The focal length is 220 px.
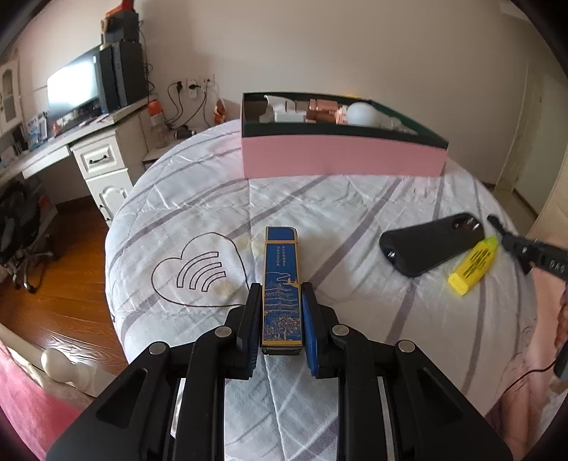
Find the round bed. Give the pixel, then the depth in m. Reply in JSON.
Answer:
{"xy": [320, 206], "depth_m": 0.187}

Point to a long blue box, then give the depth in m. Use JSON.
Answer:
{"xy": [281, 280], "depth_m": 0.108}

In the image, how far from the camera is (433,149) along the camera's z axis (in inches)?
8.71

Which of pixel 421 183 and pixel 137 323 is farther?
pixel 421 183

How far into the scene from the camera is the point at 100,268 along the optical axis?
0.938 metres

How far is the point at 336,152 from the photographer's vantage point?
21.5 centimetres

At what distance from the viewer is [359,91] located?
45.11 inches

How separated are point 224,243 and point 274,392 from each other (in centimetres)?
10.4

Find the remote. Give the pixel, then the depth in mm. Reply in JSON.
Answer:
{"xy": [431, 243], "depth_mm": 146}

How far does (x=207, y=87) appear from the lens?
3.373 ft

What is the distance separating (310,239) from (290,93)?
33.6 cm

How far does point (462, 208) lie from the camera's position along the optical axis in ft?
0.654

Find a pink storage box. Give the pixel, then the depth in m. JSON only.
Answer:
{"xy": [341, 156], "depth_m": 0.219}

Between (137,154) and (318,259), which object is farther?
(137,154)

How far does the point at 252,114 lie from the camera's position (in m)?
0.371

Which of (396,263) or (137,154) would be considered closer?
(396,263)

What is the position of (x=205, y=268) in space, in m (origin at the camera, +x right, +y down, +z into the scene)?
(-0.048, 0.023, 0.136)

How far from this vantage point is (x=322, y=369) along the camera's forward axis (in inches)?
2.47

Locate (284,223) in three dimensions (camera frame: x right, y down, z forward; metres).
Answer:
(0.005, -0.008, 0.170)

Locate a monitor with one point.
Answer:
(75, 89)

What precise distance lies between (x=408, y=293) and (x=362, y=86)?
148.4 cm

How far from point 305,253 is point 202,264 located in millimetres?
70
